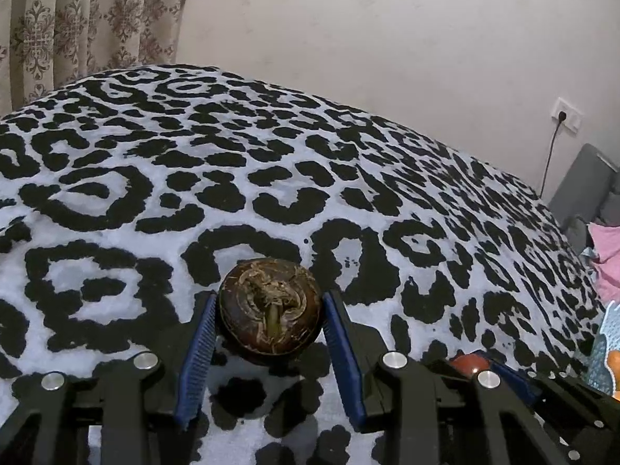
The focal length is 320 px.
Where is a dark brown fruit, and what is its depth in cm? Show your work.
Pixel: (268, 300)
Edge pixels: (219, 307), (320, 307)
Size in the image = 320 − 219 = 101 px
True size ≈ 3.6 cm
Distance from the camera = focal length × true size ÷ size in the image = 320 × 3.6 ÷ 101 = 11.4 cm
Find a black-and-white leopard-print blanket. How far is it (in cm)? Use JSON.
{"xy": [74, 227], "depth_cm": 17.3}
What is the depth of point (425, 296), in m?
0.204
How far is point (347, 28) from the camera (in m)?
0.911
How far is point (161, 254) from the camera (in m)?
0.181
